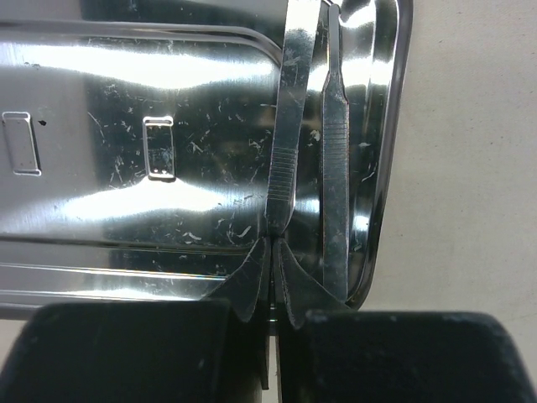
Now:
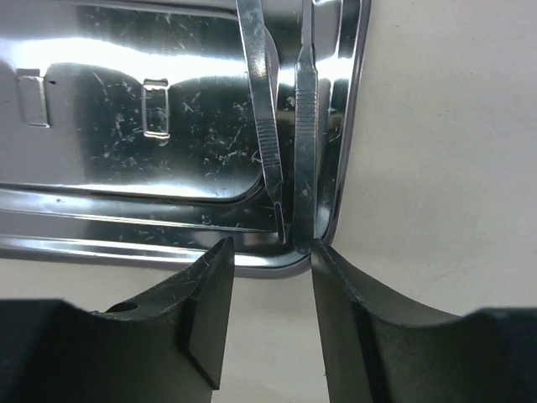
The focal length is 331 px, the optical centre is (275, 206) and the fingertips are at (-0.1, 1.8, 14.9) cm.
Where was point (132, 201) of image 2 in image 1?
[136, 251]
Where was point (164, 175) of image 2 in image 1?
[172, 222]
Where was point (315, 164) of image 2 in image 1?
[346, 208]
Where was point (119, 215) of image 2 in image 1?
[122, 267]
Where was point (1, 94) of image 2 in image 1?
out of view
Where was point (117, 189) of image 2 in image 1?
[119, 239]
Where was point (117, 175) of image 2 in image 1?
[118, 224]
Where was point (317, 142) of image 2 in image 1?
[348, 182]
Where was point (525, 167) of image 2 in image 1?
out of view
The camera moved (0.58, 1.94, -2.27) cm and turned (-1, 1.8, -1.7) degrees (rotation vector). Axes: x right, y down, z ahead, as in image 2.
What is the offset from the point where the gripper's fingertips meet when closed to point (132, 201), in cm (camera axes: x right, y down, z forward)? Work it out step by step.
Same point in image 1: (136, 251)
Lens distortion: small
Without the rotation = (136, 251) rotated by (1, -1.8, 1.7) degrees = (123, 241)
Disparity in y = 241 − 201 = 40 px
Pixels from centre = 241 − 206 = 35 px
Depth = (focal length × move down − pixels from centre × move ahead) / disparity = (331 × 1.94 − 35 × (-2.27)) / 40 = (642.14 − (-79.45)) / 40 = 721.59 / 40 = 18.0 cm
Right of the camera = (x − centre x) × depth / focal length = (132 − 275) × 18.0 / 331 = -7.8 cm
Down from the camera = (y − centre y) × depth / focal length = (201 − 206) × 18.0 / 331 = -0.3 cm
Offset = (right, down, depth) − fingertips = (-7.8, -0.3, 18.0) − (-0.1, 1.8, 14.9) = (-7.7, -2.1, 3.1) cm
Between the fingers? no
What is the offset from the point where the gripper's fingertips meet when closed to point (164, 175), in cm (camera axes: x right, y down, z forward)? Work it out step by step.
Same point in image 1: (172, 222)
Lens distortion: small
Without the rotation = (172, 222) rotated by (1, -1.8, 1.7) degrees = (160, 213)
Disparity in y = 213 − 175 = 38 px
Pixels from centre = 213 − 206 = 7 px
Depth = (focal length × move down − pixels from centre × move ahead) / disparity = (331 × 1.94 − 7 × (-2.27)) / 38 = (642.14 − (-15.89)) / 38 = 658.03 / 38 = 17.3 cm
Right of the camera = (x − centre x) × depth / focal length = (164 − 275) × 17.3 / 331 = -5.8 cm
Down from the camera = (y − centre y) × depth / focal length = (175 − 206) × 17.3 / 331 = -1.6 cm
Offset = (right, down, depth) − fingertips = (-5.8, -1.6, 17.3) − (-0.1, 1.8, 14.9) = (-5.7, -3.4, 2.4) cm
Between the fingers? no
